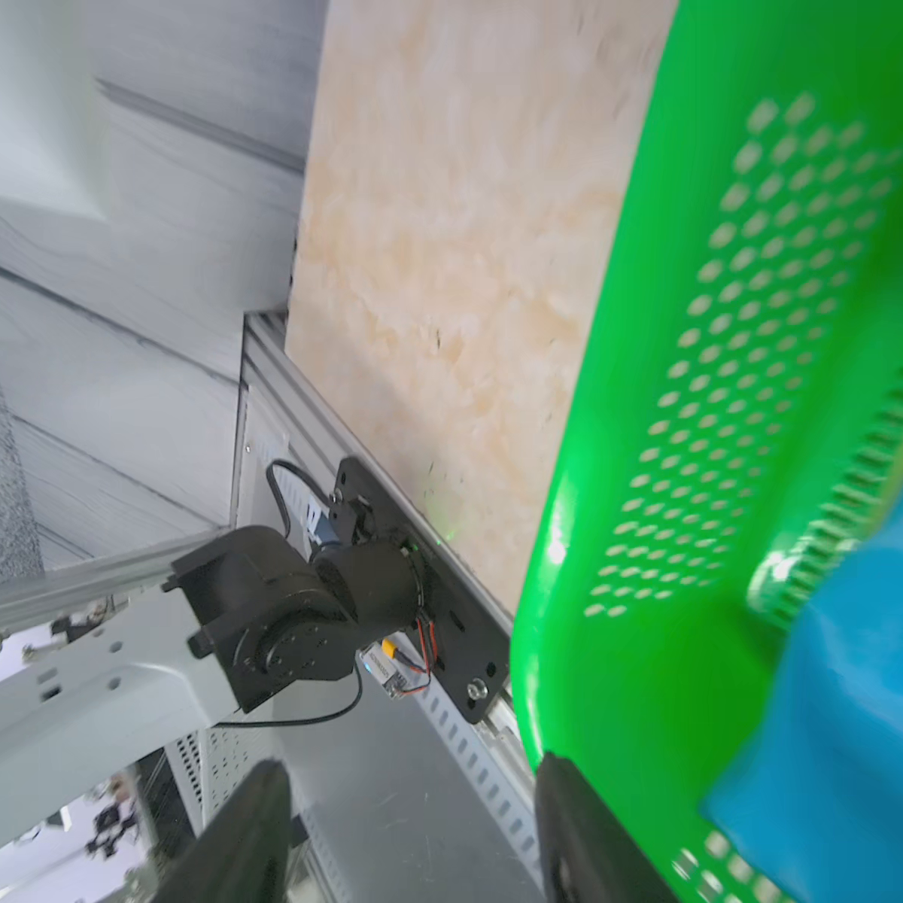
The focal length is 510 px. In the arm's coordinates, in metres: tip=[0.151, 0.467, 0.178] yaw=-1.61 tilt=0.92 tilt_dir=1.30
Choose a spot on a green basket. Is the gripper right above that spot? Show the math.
Green basket: at (857, 145)
Where the gripper would land: (728, 562)
Error right in the image ≈ 0.019 m
Error up in the image ≈ 0.111 m
Image right, in the arm's axes = (cos(yaw), sin(yaw)) = (cos(-1.61), sin(-1.61)) = (-0.039, -0.999)
Image up, in the arm's axes = (-sin(yaw), cos(yaw)) = (0.999, -0.039)
Move = error right · image right + error up · image up = 0.019 · (-0.039, -0.999) + 0.111 · (0.999, -0.039) = (0.110, -0.023) m
Goal = tip + move = (0.151, 0.467) + (0.110, -0.023) = (0.261, 0.444) m
Length of the move = √(0.110² + (-0.023)²) = 0.112 m
Lined up (within 0.02 m)? 0.112 ≥ 0.02, so no
